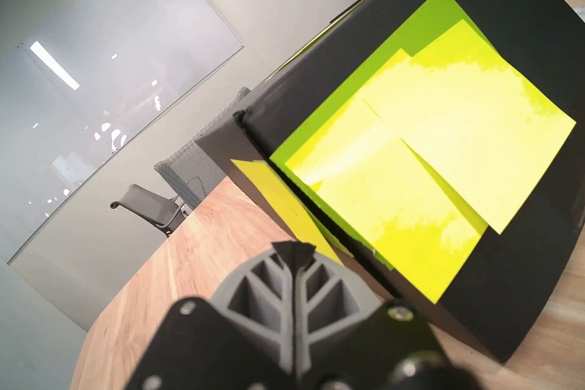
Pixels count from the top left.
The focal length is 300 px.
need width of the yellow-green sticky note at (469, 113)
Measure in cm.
7.8 cm
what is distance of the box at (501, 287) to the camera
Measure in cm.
11.1 cm
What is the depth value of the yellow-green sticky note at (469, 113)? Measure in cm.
12.9 cm
